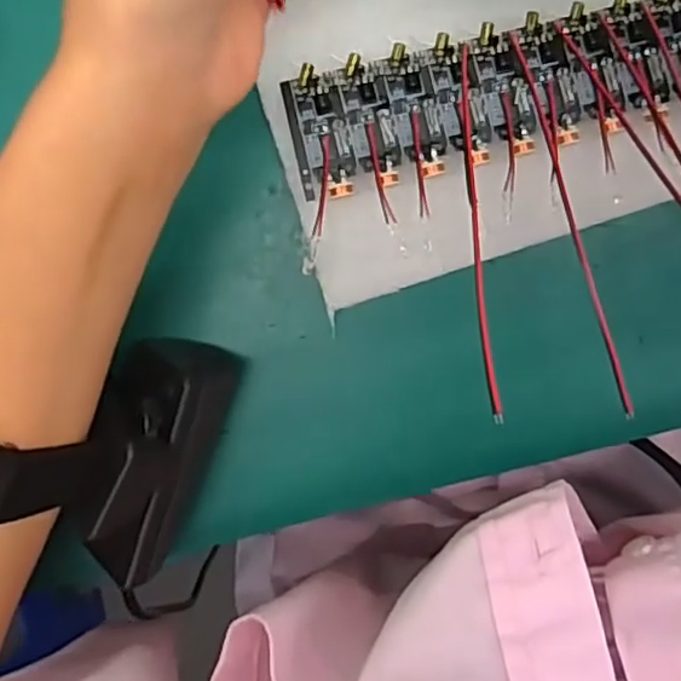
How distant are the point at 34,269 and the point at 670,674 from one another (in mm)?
192

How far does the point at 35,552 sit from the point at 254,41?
16.5 centimetres

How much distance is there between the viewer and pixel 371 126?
231 millimetres

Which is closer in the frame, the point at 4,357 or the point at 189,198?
the point at 4,357

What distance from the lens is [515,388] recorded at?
0.266 m

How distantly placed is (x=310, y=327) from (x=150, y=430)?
0.063m

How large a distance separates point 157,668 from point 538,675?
128mm

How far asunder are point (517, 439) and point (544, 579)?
0.062 m

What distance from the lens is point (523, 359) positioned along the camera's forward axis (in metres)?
0.262

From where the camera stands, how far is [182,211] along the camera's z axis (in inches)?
10.47

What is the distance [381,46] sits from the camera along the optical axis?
0.229 meters

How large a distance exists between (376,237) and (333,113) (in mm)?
45

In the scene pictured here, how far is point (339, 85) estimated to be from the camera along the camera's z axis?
0.758ft

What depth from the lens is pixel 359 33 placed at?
0.758 ft

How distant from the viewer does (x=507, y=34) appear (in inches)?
8.78

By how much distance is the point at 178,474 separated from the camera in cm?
24.0

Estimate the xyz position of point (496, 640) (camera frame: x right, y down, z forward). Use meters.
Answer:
(0.045, 0.078, 0.215)

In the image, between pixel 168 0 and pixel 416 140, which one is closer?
pixel 168 0

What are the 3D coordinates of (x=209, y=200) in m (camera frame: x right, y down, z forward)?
(-0.047, -0.056, 0.268)

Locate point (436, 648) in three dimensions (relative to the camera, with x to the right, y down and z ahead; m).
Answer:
(0.028, 0.079, 0.213)

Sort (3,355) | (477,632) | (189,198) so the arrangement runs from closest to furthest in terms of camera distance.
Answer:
(3,355), (477,632), (189,198)

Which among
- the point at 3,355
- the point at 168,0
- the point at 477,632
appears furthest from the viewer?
the point at 477,632
